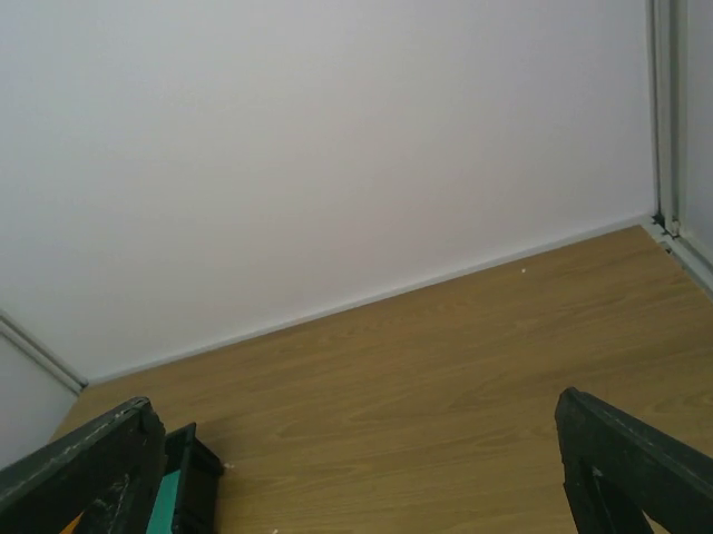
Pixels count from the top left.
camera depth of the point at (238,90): 579 mm
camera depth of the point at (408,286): 747 mm
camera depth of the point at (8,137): 632 mm
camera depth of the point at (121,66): 567 mm
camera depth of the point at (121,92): 587 mm
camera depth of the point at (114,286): 793 mm
